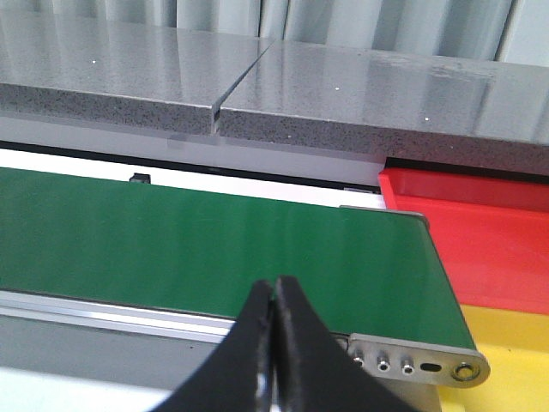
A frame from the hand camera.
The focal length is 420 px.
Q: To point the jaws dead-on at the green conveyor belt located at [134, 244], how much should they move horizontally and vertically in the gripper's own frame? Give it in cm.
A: 10.3 cm left, 7.0 cm down
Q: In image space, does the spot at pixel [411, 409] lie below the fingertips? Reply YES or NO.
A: YES
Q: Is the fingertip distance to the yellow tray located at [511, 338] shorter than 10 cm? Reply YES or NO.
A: NO
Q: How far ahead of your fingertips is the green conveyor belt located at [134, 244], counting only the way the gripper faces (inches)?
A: approximately 7.1 in
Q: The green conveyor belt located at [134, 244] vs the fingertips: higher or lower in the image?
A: higher
